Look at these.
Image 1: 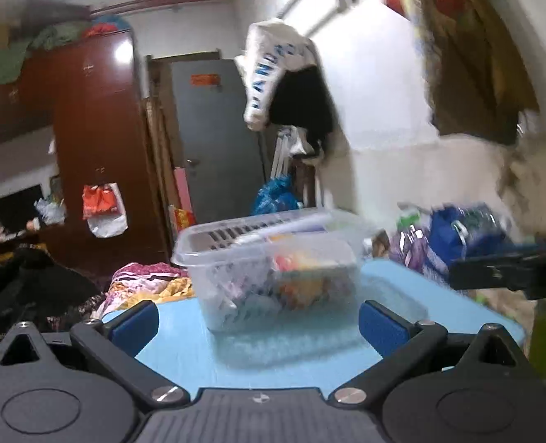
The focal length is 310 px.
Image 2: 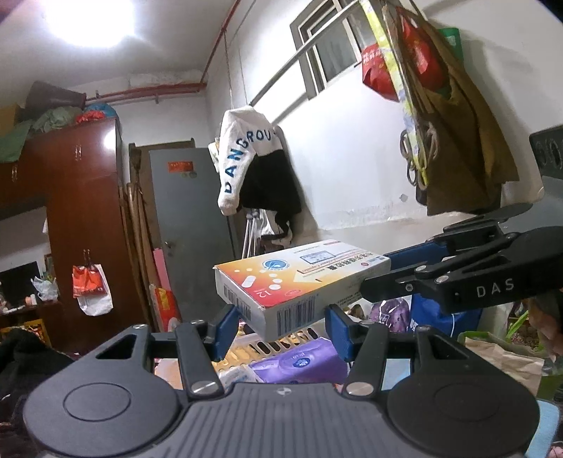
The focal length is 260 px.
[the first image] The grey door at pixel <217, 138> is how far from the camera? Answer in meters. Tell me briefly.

I'd say 2.84 meters.

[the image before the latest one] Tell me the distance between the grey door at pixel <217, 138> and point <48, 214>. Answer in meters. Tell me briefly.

That's roughly 1.73 meters.

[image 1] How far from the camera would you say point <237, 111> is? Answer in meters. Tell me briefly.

That's 2.86 meters.

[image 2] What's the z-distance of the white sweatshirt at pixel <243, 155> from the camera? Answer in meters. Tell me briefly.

1.24 meters from the camera.

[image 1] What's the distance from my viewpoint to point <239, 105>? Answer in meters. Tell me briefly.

Estimated at 2.86 meters.

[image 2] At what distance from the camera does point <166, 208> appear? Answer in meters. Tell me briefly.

Its depth is about 2.47 meters.

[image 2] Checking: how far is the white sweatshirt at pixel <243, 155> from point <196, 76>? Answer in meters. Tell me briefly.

2.33 meters

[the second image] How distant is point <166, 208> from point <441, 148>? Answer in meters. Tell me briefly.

The distance is about 2.52 meters.

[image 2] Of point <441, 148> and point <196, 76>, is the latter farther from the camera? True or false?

true

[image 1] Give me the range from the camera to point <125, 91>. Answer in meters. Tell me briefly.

Approximately 2.21 meters.

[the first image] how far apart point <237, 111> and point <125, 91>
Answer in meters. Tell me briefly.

Around 1.09 meters.

